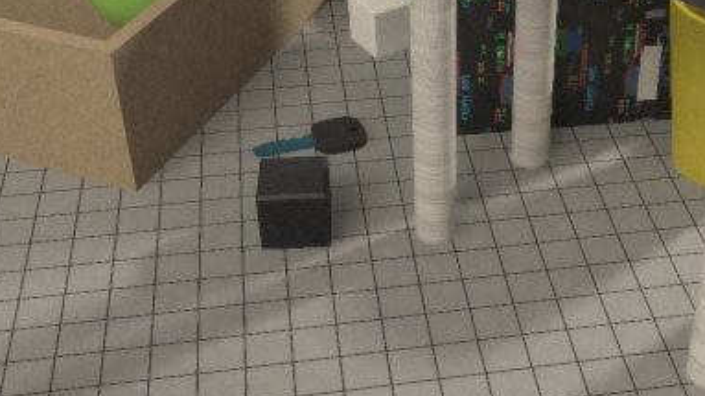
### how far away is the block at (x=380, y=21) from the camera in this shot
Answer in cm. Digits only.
64

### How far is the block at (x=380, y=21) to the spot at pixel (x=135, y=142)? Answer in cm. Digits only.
16

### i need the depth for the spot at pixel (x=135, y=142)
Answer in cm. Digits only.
56

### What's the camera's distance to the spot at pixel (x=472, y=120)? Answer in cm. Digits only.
59

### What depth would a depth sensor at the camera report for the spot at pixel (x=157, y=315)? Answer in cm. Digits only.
50

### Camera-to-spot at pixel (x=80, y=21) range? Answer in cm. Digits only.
70

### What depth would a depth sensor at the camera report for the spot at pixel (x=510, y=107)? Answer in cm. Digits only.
58

